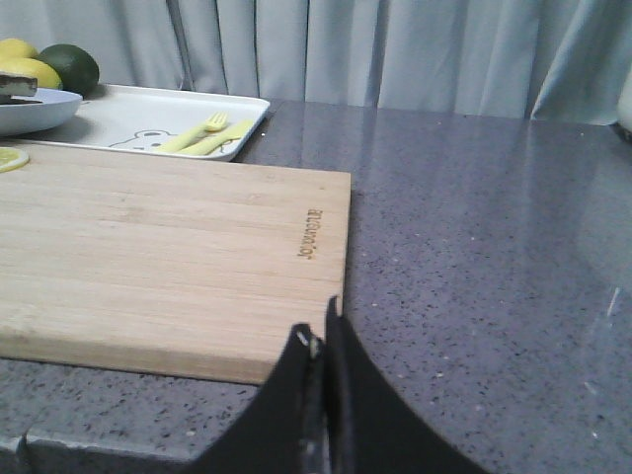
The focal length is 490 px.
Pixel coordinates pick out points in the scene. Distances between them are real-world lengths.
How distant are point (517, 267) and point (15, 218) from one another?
1.069ft

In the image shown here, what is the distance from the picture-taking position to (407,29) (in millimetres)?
684

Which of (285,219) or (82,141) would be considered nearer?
(285,219)

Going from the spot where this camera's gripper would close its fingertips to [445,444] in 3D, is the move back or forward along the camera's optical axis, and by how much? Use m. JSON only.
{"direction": "back", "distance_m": 0.050}

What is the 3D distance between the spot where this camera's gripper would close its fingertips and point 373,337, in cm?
14.0

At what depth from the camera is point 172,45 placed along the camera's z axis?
724 mm

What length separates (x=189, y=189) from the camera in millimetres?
368

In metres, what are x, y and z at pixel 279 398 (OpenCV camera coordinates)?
(-0.005, 0.028, 0.080)

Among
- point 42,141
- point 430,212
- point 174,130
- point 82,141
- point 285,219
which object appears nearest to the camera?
point 285,219

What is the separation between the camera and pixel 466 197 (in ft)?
1.432

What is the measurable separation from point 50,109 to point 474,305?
40.4 centimetres

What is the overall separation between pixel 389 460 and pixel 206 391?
6.45 inches

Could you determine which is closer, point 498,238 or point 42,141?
point 498,238

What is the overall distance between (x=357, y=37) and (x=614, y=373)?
23.15 inches

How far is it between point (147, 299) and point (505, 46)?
0.628 metres

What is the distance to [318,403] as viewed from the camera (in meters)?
0.087

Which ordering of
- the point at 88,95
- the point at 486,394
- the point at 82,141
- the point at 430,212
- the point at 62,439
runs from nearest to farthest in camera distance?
1. the point at 62,439
2. the point at 486,394
3. the point at 430,212
4. the point at 82,141
5. the point at 88,95

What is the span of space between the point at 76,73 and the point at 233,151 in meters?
0.299

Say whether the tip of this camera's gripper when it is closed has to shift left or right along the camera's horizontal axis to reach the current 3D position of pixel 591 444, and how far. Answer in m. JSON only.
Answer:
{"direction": "right", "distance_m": 0.109}

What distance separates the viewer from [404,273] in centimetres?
30.9

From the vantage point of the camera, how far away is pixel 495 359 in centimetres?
24.1

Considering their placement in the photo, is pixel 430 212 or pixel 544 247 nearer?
pixel 544 247

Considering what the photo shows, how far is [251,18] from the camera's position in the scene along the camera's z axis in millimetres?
715

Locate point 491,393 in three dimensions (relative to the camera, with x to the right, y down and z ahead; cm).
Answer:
(8.0, 7.6, 22.1)

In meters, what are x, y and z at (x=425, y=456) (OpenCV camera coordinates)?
(0.014, 0.030, 0.063)

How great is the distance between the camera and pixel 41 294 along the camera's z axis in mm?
239

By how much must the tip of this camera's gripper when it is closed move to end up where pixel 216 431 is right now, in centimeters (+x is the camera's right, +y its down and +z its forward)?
(-4.1, 4.9, 7.7)
